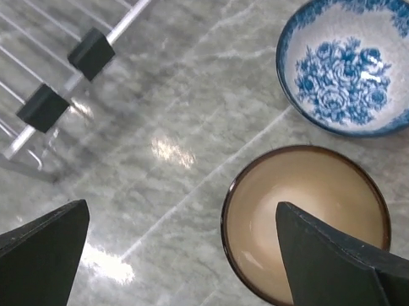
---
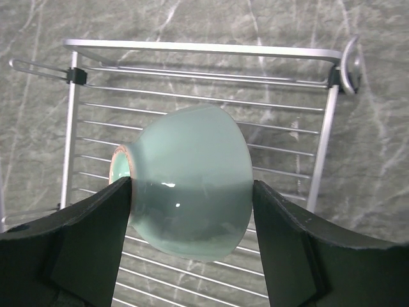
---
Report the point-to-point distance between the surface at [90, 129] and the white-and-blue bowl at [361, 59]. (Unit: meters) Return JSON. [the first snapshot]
{"value_m": 0.250}
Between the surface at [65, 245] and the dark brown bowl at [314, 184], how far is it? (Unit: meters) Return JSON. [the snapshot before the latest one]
{"value_m": 0.174}
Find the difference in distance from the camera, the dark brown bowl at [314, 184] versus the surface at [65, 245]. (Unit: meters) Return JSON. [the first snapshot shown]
{"value_m": 0.116}
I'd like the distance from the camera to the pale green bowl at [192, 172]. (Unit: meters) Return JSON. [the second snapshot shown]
{"value_m": 0.134}
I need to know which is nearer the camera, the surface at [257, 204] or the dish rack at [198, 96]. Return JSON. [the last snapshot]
{"value": "surface at [257, 204]"}
